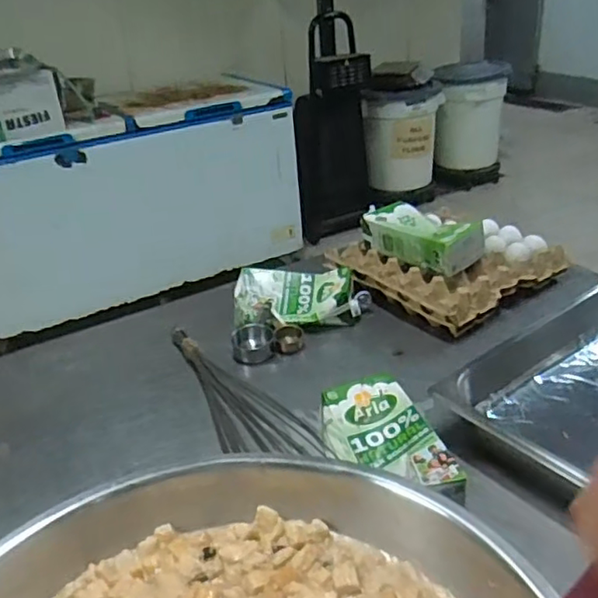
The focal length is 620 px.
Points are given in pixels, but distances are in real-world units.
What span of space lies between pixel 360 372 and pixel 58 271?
5.741ft

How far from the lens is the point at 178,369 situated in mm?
868

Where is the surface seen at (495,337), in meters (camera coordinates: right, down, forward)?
(0.278, 0.054, 0.881)

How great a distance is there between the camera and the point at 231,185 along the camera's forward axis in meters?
2.511

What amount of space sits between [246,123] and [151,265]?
67.8cm

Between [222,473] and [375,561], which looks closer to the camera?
[375,561]

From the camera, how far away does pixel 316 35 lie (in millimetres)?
2684

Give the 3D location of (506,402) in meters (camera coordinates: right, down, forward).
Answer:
(0.256, 0.128, 0.766)

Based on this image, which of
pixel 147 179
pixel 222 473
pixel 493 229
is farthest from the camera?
pixel 147 179

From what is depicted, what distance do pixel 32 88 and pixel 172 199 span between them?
613 mm

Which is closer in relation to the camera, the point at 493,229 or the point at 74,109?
the point at 493,229

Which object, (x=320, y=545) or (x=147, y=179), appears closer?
(x=320, y=545)

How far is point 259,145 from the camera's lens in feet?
8.135

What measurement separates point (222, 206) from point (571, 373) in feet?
6.283

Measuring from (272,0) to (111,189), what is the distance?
1087 mm

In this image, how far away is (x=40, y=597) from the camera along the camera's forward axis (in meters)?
0.482

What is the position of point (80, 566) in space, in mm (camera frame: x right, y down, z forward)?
(-177, 217, 503)

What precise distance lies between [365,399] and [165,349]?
33.5cm

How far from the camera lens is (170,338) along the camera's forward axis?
0.938 m

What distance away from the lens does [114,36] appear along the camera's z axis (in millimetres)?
2657

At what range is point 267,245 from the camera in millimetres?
2645

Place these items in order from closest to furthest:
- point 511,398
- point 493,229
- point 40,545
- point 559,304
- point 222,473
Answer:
point 40,545 → point 222,473 → point 511,398 → point 559,304 → point 493,229

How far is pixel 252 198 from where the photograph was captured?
8.403 feet
